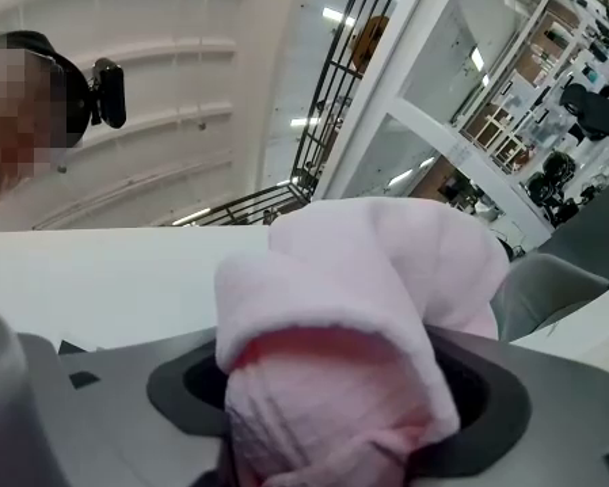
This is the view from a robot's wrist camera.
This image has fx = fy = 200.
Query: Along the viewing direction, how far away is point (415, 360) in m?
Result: 0.11m
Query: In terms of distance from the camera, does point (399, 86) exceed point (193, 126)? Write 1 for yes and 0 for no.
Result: 0
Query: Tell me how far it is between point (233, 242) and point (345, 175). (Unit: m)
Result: 2.16m
